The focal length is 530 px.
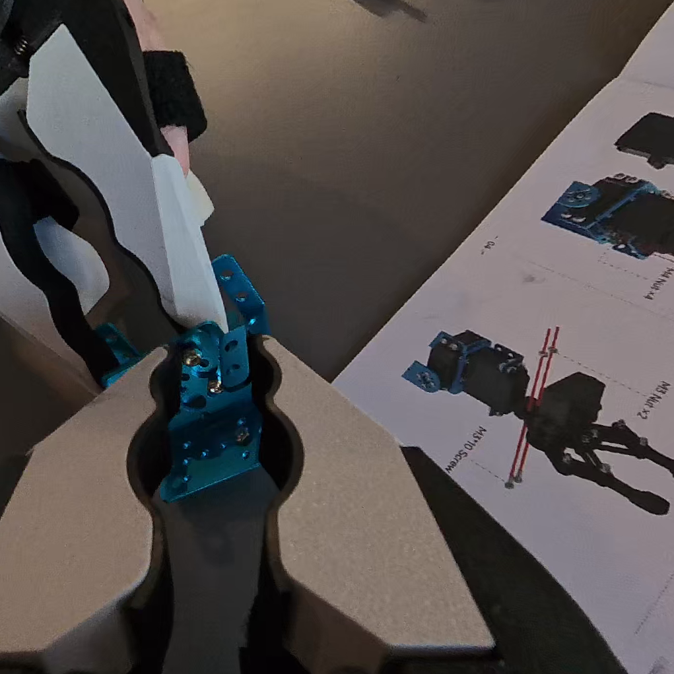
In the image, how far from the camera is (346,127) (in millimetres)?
265

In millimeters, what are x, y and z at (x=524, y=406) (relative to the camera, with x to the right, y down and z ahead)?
(54, 23, 176)

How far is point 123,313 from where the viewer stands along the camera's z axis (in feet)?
0.686

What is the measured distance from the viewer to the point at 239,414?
0.156m

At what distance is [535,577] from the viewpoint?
7.6 cm

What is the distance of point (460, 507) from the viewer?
0.087 metres

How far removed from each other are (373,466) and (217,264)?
0.354ft

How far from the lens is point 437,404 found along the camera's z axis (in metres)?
0.178

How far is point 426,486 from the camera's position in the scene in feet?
0.295

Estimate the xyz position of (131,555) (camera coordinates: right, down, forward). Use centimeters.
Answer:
(-2.9, 3.1, 6.8)

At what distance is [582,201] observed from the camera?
0.223m

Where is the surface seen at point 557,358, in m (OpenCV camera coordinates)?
(0.066, 0.009, 0.186)

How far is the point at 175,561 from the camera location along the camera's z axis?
0.150m
